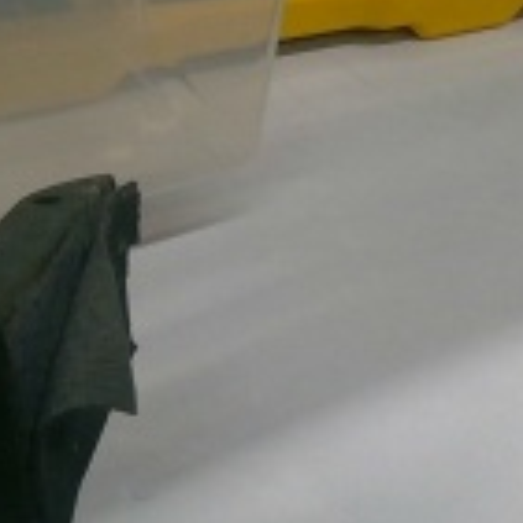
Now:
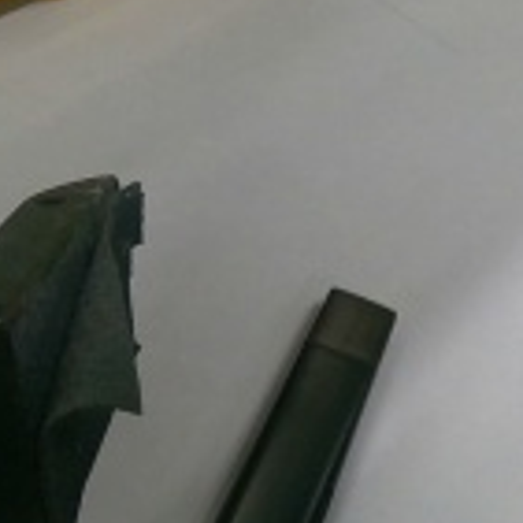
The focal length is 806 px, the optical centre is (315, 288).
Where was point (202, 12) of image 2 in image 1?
[516, 63]
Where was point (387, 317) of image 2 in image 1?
out of view
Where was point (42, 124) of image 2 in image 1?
[426, 96]
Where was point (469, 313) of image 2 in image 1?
out of view
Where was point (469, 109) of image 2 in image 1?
out of view
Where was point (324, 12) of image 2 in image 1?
out of view
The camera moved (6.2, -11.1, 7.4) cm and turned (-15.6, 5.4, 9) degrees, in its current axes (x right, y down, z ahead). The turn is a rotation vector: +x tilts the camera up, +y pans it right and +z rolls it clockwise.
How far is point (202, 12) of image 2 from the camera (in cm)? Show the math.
Same point in image 1: (516, 63)
Lens distortion: small
With the camera's turn undone = (516, 63) rotated by (15.6, -5.4, -9) degrees = (397, -220)
Shift in y = -220 - 12 = -232 px
Pixels from centre = -220 - 288 = -508 px
Depth = (focal length * move down - pixels from centre * move ahead) / shift = (806 * (-11.1) - (-508) * 7.4) / (-232) = (-8946.6 - (-3759.2)) / (-232) = -5187.4 / (-232) = 22.4 cm
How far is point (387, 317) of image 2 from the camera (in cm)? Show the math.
Same point in image 1: out of view, so can't triangulate
Estimated depth ~ 17.0 cm
